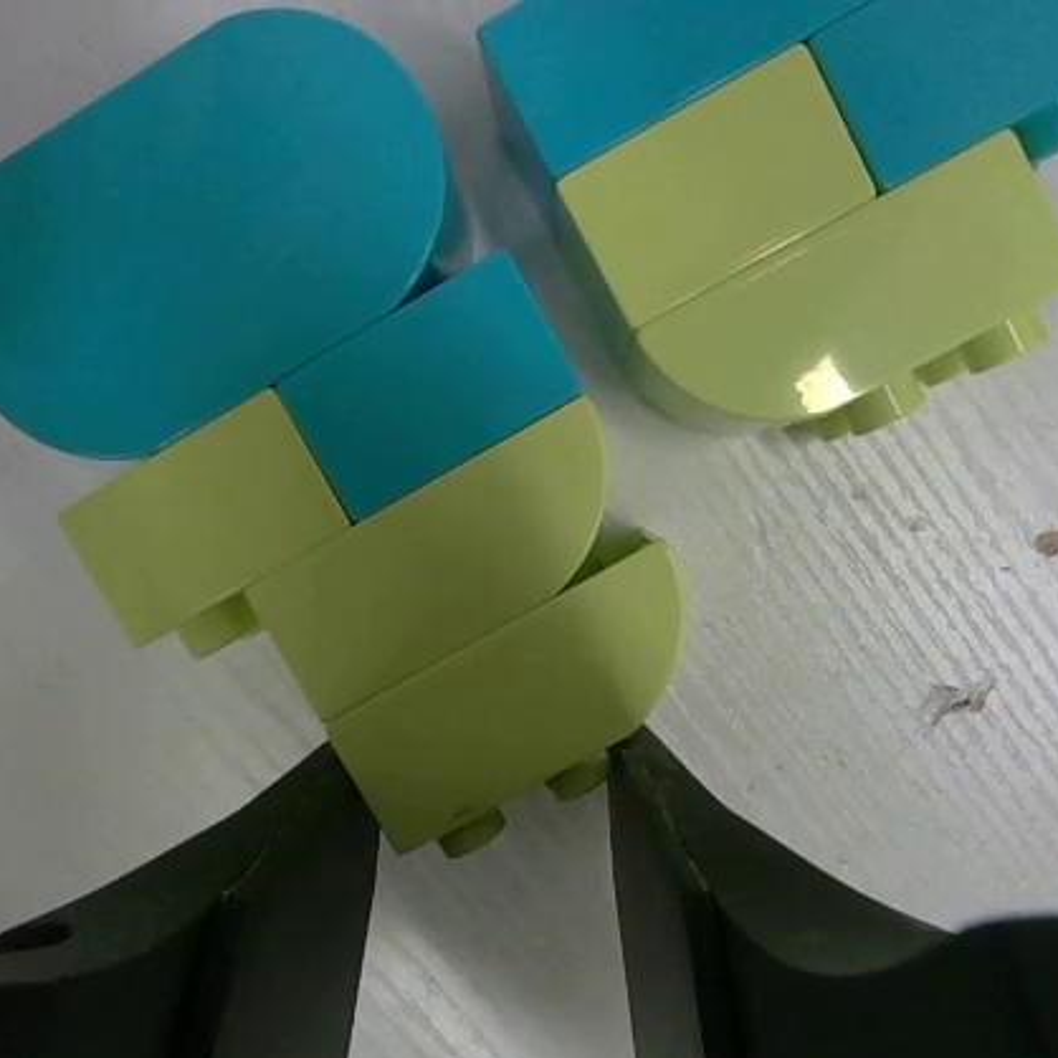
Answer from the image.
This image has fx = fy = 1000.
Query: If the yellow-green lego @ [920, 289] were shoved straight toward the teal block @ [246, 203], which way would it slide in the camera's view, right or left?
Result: left
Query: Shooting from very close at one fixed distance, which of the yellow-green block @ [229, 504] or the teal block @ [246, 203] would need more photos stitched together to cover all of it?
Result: the teal block
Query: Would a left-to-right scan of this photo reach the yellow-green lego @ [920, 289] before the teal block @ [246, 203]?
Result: no
